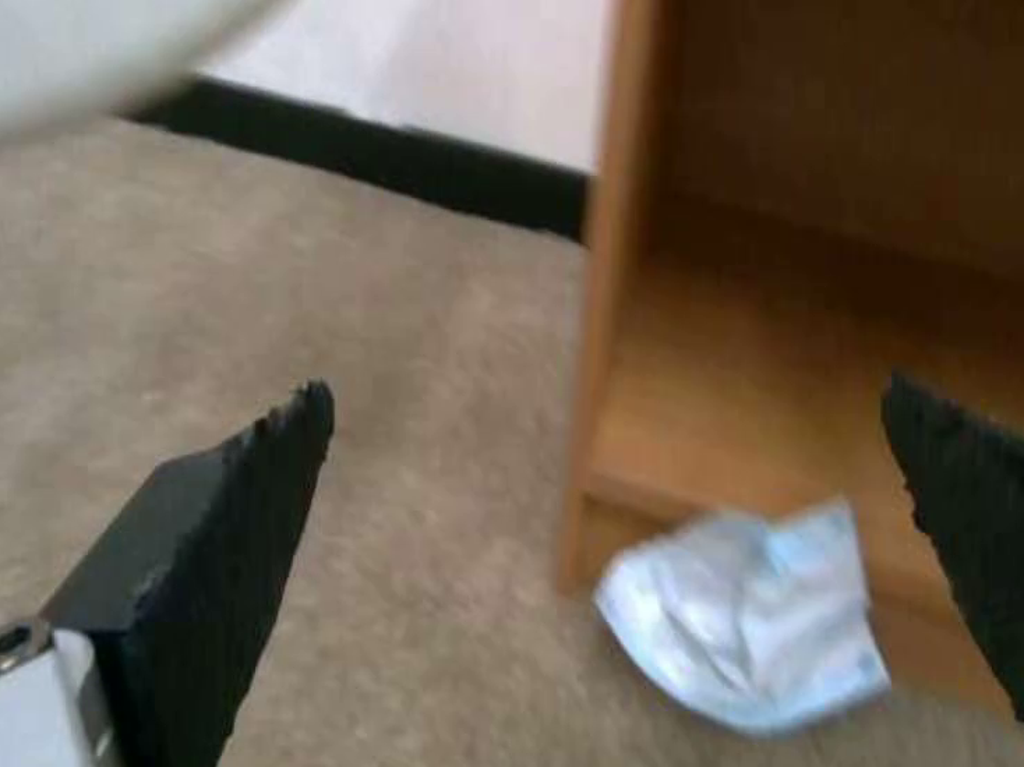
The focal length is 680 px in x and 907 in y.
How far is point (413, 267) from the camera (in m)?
0.602
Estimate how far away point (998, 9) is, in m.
0.471
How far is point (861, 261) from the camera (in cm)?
54.1
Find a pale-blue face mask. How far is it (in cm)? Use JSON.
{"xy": [745, 619], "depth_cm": 34.6}
